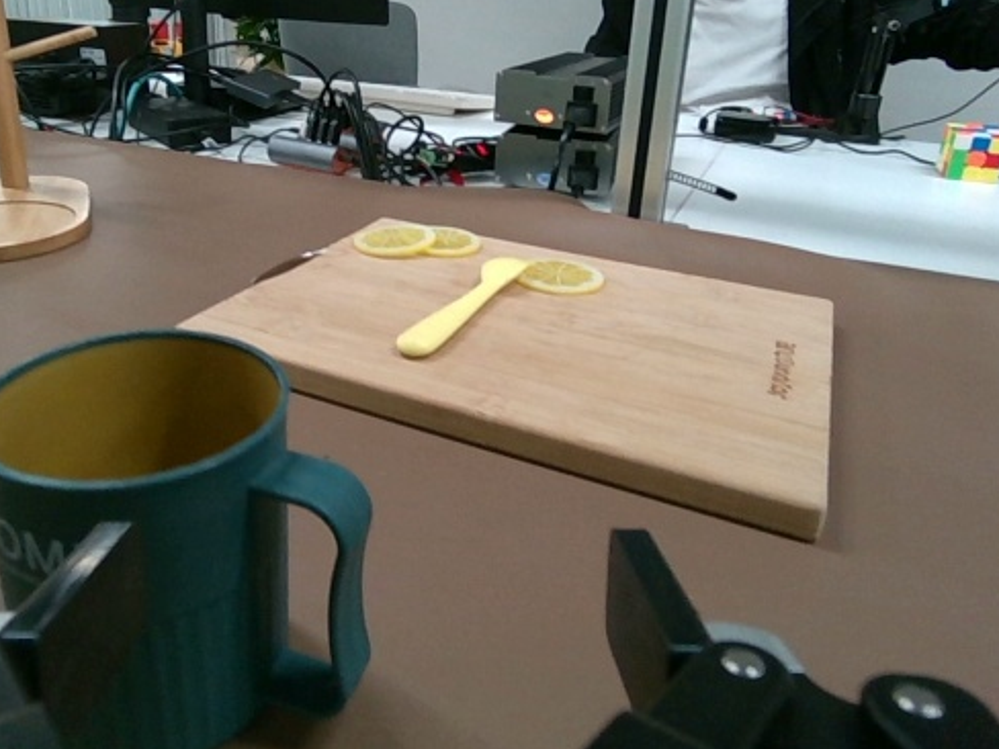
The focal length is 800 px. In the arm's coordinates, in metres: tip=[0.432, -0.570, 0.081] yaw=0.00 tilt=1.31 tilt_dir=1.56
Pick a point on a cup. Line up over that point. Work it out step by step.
Cup: at (166, 541)
Where the gripper would land: below the picture
Gap right in the picture ≈ -0.049 m
Gap up in the picture ≈ 0.018 m
Picture right, in the arm's axes = (cos(yaw), sin(yaw)) = (cos(0.00), sin(0.00)) = (1.000, 0.000)
Picture up, in the arm's axes = (-sin(yaw), cos(yaw)) = (0.000, 1.000)
Move = gap right × picture right + gap up × picture up = -0.049 × (1.000, 0.000) + 0.018 × (0.000, 1.000) = (-0.049, 0.018) m
Goal = tip + move = (0.432, -0.570) + (-0.049, 0.018) = (0.383, -0.552) m
Length of the move = √((-0.049)² + 0.018²) = 0.052 m
Already lined up (within 0.02 m)? 0.052 ≥ 0.02, so no
